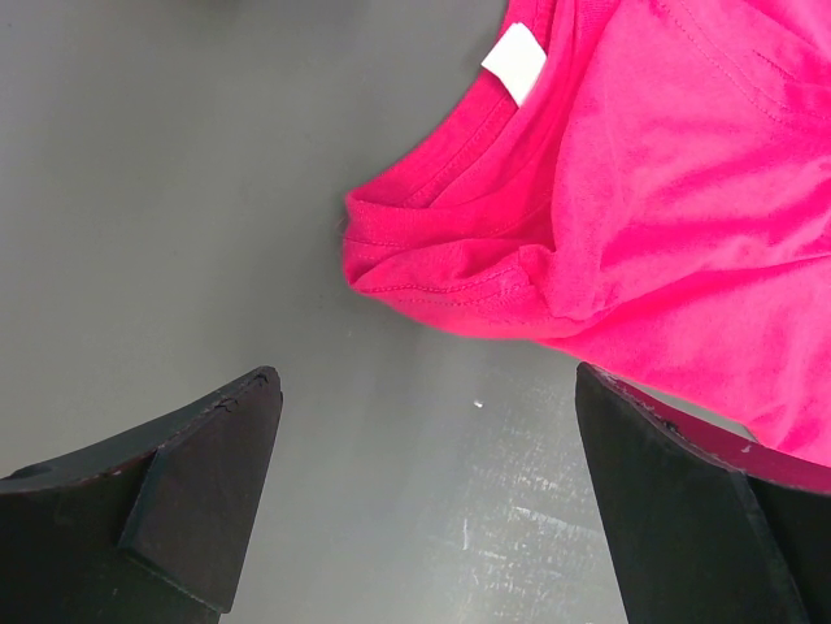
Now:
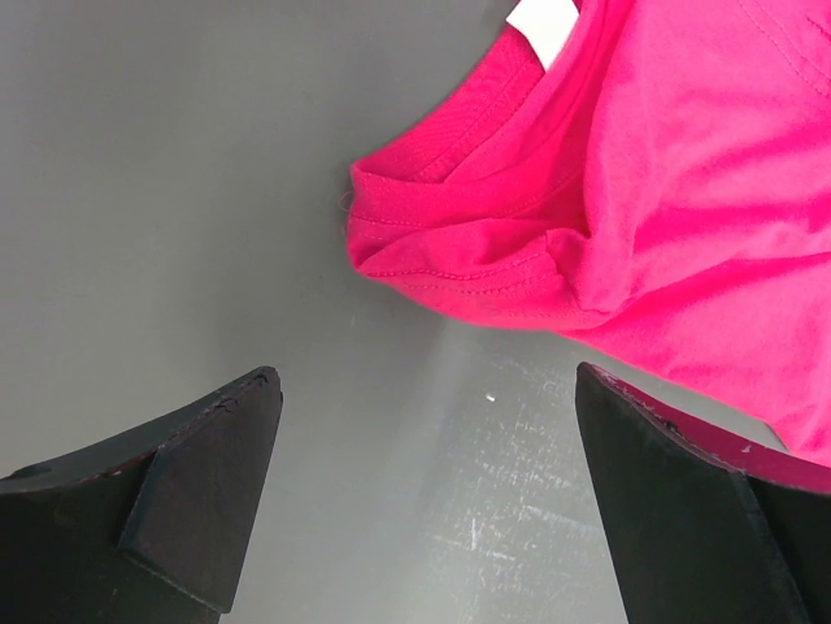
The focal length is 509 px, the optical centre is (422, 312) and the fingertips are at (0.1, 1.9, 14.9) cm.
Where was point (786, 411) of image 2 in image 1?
[758, 411]
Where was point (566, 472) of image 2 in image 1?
[552, 474]
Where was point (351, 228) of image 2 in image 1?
[346, 250]
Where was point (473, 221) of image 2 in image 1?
[455, 241]
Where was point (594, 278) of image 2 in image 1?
[562, 288]
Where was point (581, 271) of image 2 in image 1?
[549, 281]
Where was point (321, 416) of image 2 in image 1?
[320, 424]
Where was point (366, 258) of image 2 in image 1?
[360, 276]
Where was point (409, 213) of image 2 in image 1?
[397, 235]
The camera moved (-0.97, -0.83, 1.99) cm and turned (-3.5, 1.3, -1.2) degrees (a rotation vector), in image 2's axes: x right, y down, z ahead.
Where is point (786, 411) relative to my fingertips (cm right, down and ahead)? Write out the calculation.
Match in image 1: (758, 411)
Lens distortion: small
Corrected for the turn = (758, 411) rotated by (3.5, -1.3, 1.2) degrees = (737, 385)
Disparity in x = 737 - 786 = -49 px
Pixels from centre = 737 - 422 = 315 px
Depth = (focal length · move right - pixels from centre · move ahead) / disparity = (509 · (-0.97) - 315 · 1.99) / (-49) = (-493.73 - 626.85) / (-49) = -1120.58 / (-49) = 22.9 cm
Right of the camera ≈ 16.6 cm
Down from the camera ≈ 4.5 cm
Offset = (right, down, depth) - fingertips = (16.6, 4.5, 22.9) - (0.1, 1.9, 14.9) = (16.5, 2.6, 8.0) cm
If I closed now, would that point be between the fingertips? no
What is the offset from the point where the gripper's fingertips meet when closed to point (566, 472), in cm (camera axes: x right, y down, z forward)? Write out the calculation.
Match in image 1: (552, 474)
Lens distortion: small
Corrected for the turn = (552, 474) rotated by (3.5, -1.3, 1.2) degrees = (535, 442)
Disparity in x = 535 - 566 = -31 px
Pixels from centre = 535 - 422 = 113 px
Depth = (focal length · move right - pixels from centre · move ahead) / disparity = (509 · (-0.97) - 113 · 1.99) / (-31) = (-493.73 - 224.87) / (-31) = -718.6 / (-31) = 23.2 cm
Right of the camera = (x - centre x) · depth / focal length = (566 - 422) · 23.2 / 509 = 6.6 cm
Down from the camera = (y - centre y) · depth / focal length = (472 - 312) · 23.2 / 509 = 7.3 cm
Offset = (right, down, depth) - fingertips = (6.6, 7.3, 23.2) - (0.1, 1.9, 14.9) = (6.5, 5.4, 8.3) cm
If I closed now, would that point be between the fingertips? no
